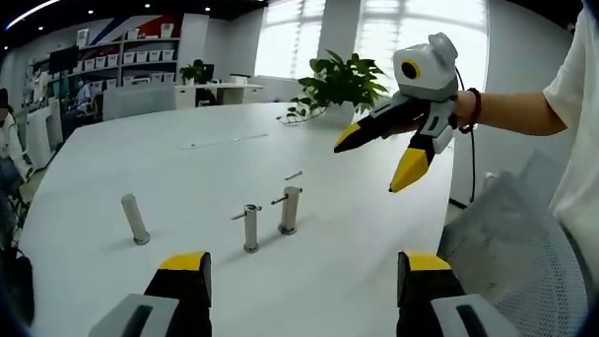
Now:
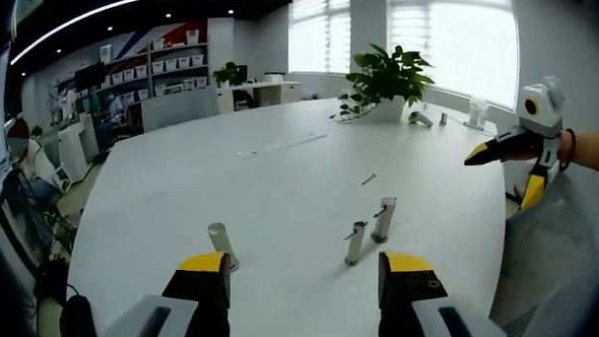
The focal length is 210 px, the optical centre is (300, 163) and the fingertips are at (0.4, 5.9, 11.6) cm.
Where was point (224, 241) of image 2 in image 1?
[134, 212]
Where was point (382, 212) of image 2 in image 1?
[283, 200]
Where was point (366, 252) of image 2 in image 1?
[268, 241]
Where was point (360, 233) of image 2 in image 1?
[251, 217]
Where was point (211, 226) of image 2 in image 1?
[125, 196]
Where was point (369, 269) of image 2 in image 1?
[268, 255]
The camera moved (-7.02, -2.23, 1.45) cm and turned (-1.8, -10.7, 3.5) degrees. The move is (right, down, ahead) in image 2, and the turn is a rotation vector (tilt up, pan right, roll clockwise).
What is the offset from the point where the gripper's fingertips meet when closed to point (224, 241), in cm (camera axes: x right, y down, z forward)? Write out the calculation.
In image 1: (134, 212)
Lens distortion: too large to triangulate
Estimated depth ≈ 20.4 cm
Right of the camera ≈ -8.3 cm
Down from the camera ≈ 8.3 cm
From the fingertips = (right, down, depth) - fingertips = (-8.3, 8.3, 20.4) - (0.4, 5.9, 11.6) = (-8.7, 2.4, 8.8) cm
Between the fingers? no
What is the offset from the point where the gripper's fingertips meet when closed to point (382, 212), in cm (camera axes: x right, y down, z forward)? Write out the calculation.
In image 1: (283, 200)
Lens distortion: too large to triangulate
Estimated depth ≈ 23.4 cm
Right of the camera ≈ 9.8 cm
Down from the camera ≈ 5.8 cm
From the fingertips = (right, down, depth) - fingertips = (9.8, 5.8, 23.4) - (0.4, 5.9, 11.6) = (9.4, -0.1, 11.8) cm
Between the fingers? no
